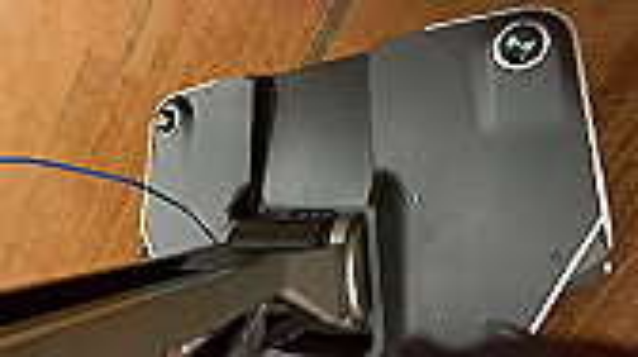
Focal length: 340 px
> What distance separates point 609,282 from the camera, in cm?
Maybe 54.8 cm.
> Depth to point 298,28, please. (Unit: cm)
81.5 cm from the camera.
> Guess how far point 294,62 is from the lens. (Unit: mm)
It's 826 mm away.
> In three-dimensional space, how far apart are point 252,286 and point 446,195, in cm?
Close to 25.1 cm.
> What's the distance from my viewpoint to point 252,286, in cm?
I'd estimate 23.9 cm.
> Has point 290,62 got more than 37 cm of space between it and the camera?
yes
